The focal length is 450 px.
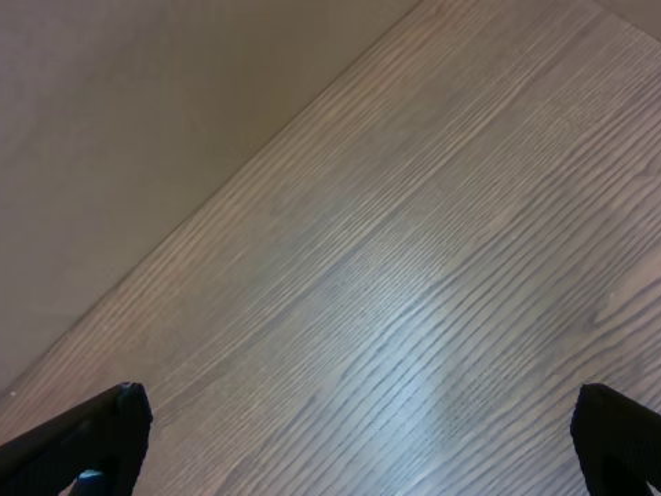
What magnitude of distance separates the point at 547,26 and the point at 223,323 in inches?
18.71

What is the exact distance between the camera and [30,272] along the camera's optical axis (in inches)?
17.43

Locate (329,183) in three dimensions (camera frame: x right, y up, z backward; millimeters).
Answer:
(0, 71, -496)

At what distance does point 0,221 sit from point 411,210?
36.5 cm

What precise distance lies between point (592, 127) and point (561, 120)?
0.030 metres

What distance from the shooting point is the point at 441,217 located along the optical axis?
17.78 inches

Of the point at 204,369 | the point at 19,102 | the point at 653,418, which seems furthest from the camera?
the point at 204,369

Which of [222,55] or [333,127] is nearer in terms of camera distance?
[222,55]

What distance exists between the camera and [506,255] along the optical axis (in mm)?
424

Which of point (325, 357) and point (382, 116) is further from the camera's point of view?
point (382, 116)

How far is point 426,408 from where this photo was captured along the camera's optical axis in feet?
1.358

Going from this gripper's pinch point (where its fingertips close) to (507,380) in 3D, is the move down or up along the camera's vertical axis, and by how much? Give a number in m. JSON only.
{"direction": "down", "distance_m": 0.087}

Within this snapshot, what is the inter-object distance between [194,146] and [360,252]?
0.200 m

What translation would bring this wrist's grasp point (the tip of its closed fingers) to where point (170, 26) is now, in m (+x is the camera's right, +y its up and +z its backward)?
(-0.129, 0.206, -0.255)

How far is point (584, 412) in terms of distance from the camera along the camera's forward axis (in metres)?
0.088

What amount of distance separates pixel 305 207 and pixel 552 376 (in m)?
0.299

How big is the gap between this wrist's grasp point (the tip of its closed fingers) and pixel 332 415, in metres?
0.367

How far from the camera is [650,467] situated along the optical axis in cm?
6.8

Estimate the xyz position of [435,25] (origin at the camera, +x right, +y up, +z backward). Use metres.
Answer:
(0.121, 0.256, -0.504)

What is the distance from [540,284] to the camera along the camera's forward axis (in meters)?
0.409

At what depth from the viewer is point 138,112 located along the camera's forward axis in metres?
0.388

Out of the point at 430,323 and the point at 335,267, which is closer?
the point at 430,323

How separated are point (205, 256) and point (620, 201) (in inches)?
17.11

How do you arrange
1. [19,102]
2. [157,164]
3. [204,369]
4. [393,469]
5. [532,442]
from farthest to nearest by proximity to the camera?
1. [204,369]
2. [157,164]
3. [393,469]
4. [532,442]
5. [19,102]

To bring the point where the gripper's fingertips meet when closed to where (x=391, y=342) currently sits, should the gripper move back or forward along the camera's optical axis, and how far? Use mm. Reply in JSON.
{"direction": "forward", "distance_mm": 342}

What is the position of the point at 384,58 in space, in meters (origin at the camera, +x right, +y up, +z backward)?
(0.063, 0.219, -0.513)

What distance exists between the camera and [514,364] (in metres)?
0.400
